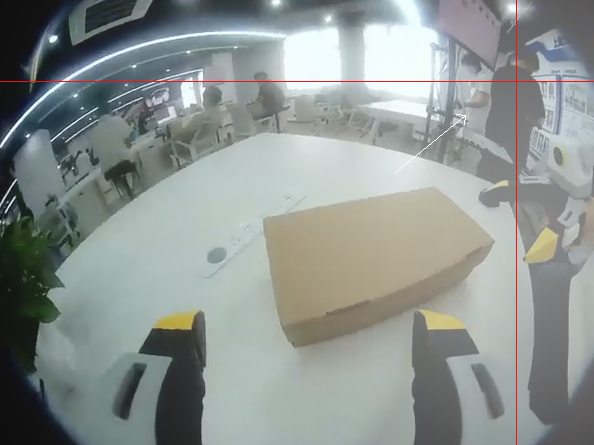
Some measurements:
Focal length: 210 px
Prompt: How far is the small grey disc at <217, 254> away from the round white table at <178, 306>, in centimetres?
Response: 12.3

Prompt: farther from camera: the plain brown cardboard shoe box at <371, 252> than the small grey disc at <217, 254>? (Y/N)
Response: N

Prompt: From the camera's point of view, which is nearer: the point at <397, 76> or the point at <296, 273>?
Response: point at <296, 273>

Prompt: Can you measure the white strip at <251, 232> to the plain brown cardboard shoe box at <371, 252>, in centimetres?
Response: 25.7

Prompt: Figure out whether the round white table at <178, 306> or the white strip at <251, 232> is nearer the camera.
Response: round white table

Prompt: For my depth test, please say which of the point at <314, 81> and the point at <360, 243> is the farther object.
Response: point at <314, 81>

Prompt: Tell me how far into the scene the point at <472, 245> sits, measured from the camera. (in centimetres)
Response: 18.8

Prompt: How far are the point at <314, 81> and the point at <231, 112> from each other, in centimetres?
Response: 234.1

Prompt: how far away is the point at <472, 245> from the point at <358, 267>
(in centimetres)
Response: 16.2

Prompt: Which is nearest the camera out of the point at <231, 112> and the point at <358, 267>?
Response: point at <358, 267>

